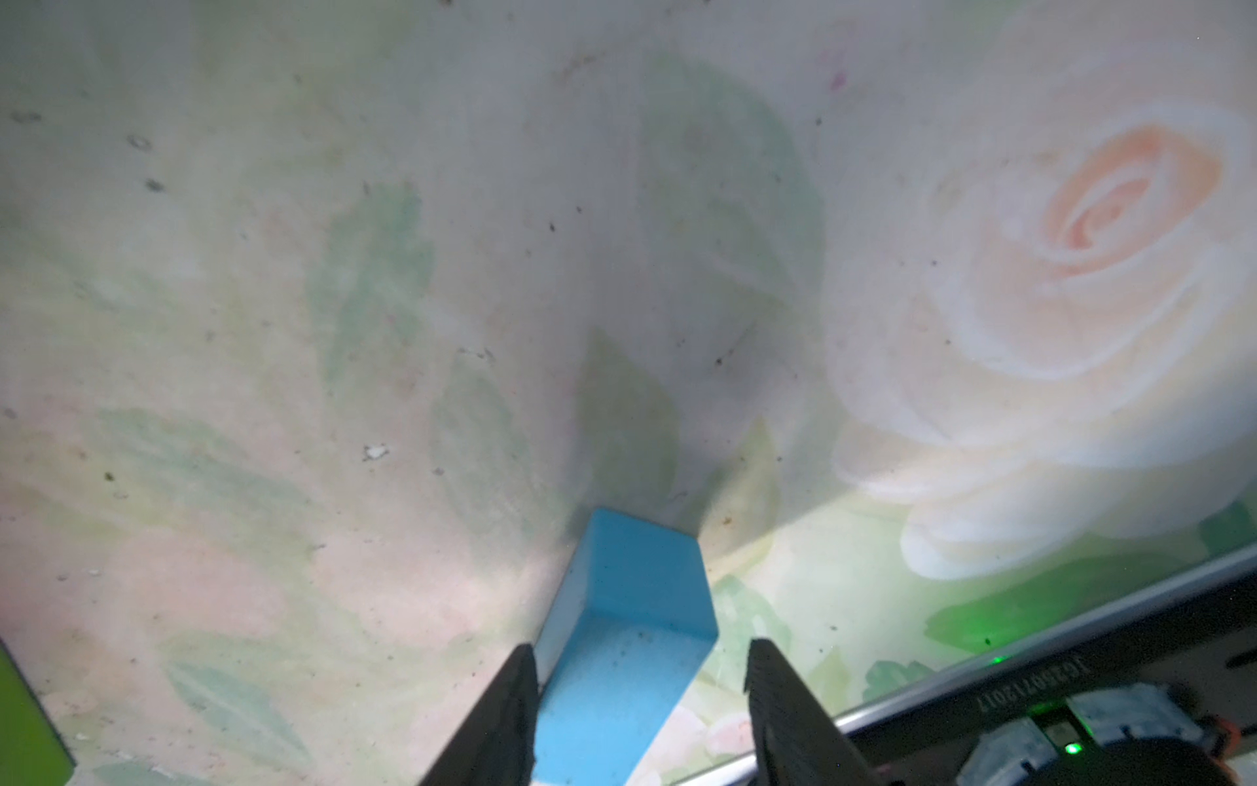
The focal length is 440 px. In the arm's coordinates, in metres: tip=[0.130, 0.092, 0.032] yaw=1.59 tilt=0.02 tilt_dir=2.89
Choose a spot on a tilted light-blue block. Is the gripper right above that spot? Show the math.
Tilted light-blue block: at (626, 647)
Spot straight below the gripper: (633, 653)
Error right in the image ≈ -0.002 m
Error up in the image ≈ 0.012 m
Image right, in the arm's axes = (cos(yaw), sin(yaw)) = (cos(1.59), sin(1.59)) = (-0.019, 1.000)
Image up, in the arm's axes = (-sin(yaw), cos(yaw)) = (-1.000, -0.019)
Move = error right * image right + error up * image up = -0.002 * (-0.019, 1.000) + 0.012 * (-1.000, -0.019) = (-0.012, -0.002) m
Goal = tip + move = (0.130, 0.092) + (-0.012, -0.002) = (0.118, 0.090) m
Length of the move = sqrt((-0.012)^2 + (-0.002)^2) = 0.012 m
Lined up (within 0.02 m)? 0.012 < 0.02, so yes
